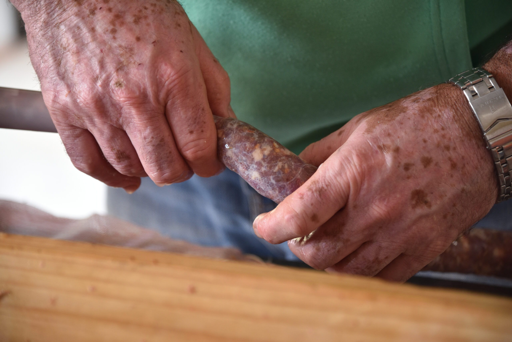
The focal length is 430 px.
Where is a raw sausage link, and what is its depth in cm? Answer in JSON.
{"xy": [260, 159], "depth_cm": 22.9}
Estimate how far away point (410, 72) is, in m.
0.308
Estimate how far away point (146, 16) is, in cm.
22.5
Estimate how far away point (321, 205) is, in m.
0.207
